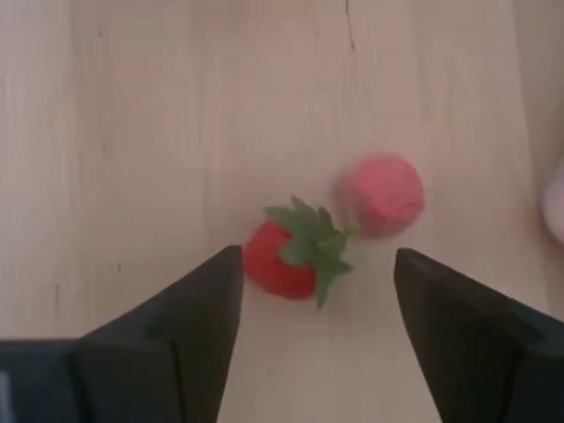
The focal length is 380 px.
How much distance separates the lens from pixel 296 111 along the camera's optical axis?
6.20 inches

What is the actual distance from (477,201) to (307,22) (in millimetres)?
105

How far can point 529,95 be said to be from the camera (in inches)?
6.58

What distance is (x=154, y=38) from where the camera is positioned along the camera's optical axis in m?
0.15

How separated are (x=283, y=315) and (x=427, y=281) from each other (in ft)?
0.26

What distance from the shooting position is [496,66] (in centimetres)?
16.6

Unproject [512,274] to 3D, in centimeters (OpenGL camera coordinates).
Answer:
(9.9, -2.7, -16.2)

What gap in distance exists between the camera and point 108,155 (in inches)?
5.89

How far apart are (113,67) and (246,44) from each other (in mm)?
54

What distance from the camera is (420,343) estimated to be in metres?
0.09

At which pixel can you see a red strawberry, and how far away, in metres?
(287, 259), 0.131 metres

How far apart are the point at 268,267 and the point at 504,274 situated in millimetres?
103

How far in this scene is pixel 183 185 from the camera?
0.15 metres

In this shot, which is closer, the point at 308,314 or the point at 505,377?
the point at 505,377

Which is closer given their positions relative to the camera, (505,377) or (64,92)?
(505,377)

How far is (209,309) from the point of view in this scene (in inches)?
2.90

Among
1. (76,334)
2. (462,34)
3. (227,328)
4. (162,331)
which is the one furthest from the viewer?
(462,34)

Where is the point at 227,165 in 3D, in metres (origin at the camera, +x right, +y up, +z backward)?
(-0.022, 0.019, -0.154)
